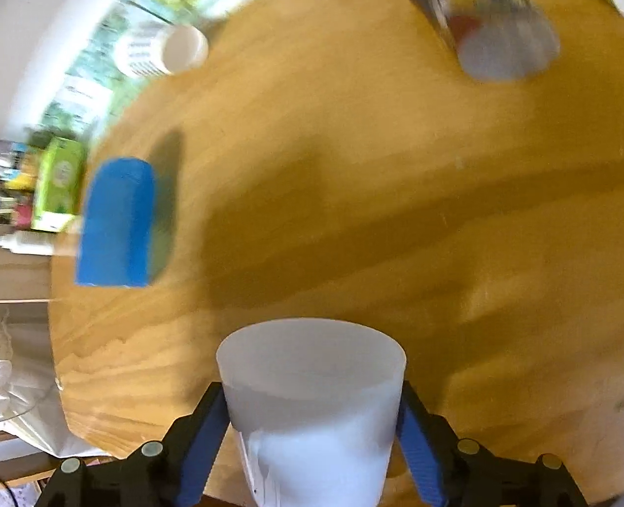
What depth does the camera see the cup near (311, 433) at? Answer in a sentence.
The cup near (311, 433) is at a depth of 7.6cm.
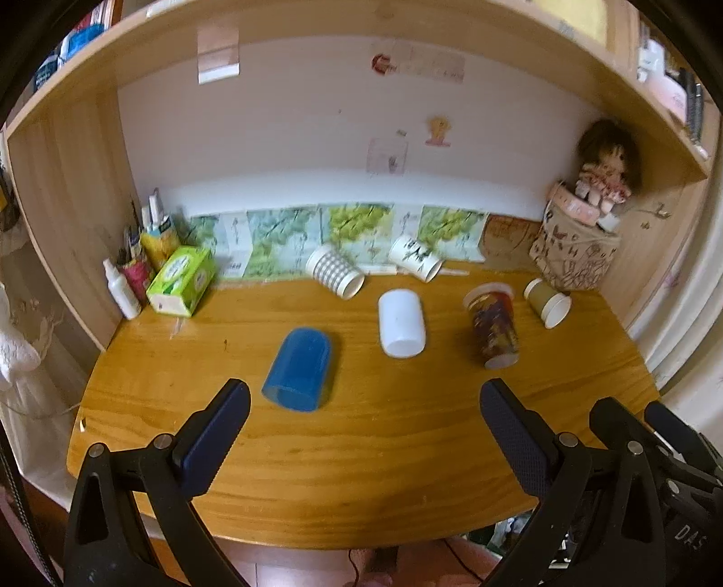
What depth does the camera see the wooden desk near (361, 451) at? Answer in a sentence.
The wooden desk near (361, 451) is at a depth of 29.7cm.
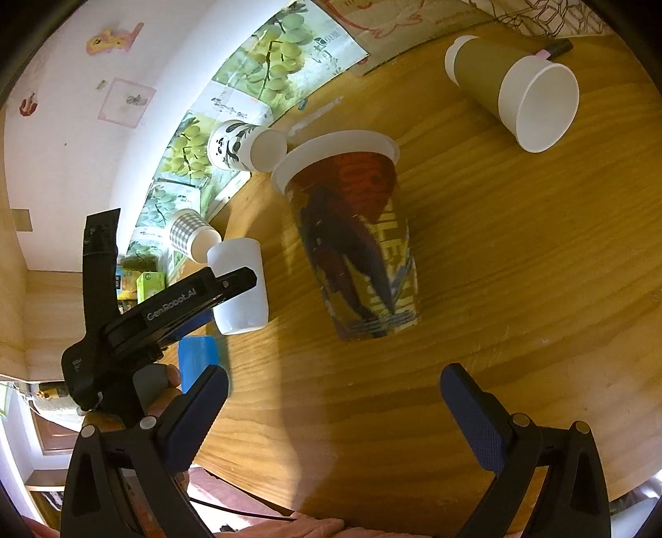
What depth does the camera see point (162, 375) at? Answer in a sentence.
Point (162, 375) is at a depth of 13.8cm.
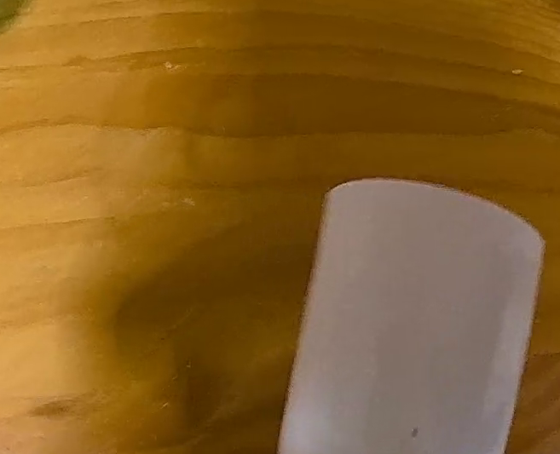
What depth does the camera see point (542, 73) at? Answer in a sentence.
Point (542, 73) is at a depth of 21.3cm.
